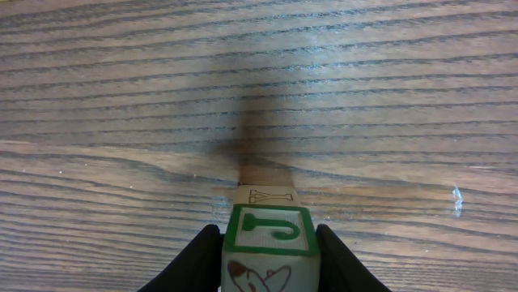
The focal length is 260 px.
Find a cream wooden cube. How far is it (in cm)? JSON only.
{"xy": [270, 263], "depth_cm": 7.5}
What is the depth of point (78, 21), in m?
0.125
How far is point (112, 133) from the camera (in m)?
0.134
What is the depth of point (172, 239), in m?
0.143
